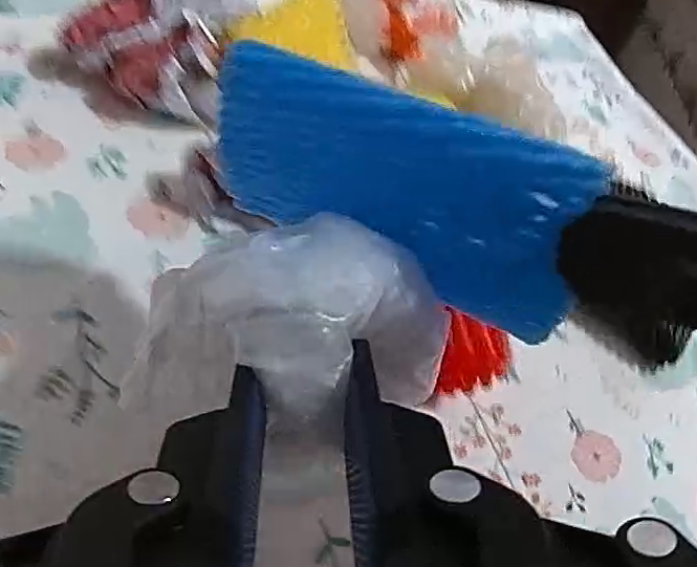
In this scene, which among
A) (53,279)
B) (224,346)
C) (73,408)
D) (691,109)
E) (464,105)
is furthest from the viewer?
(691,109)

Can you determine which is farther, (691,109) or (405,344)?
(691,109)

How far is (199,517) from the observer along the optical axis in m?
0.080

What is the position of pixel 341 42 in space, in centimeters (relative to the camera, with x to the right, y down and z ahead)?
(-0.3, -11.7, 30.0)

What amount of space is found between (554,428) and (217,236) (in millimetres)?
142

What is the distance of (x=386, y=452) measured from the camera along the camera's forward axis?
0.306ft

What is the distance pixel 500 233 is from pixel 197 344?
62 millimetres

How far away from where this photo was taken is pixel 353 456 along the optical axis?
0.327ft

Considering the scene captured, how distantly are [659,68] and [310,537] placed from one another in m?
1.266

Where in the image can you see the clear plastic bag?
(288, 304)

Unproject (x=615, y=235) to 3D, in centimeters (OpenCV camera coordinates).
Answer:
(5.0, -0.8, 11.4)

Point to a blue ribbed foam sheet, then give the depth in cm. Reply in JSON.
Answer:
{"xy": [404, 199], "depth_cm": 13.1}

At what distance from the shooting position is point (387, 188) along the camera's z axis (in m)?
0.132

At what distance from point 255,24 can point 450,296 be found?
0.556 feet

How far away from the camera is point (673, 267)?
4.22 inches

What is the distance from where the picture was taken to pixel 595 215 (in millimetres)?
115

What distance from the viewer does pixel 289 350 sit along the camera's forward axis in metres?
0.114

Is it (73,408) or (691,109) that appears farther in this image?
(691,109)

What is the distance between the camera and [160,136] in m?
0.256
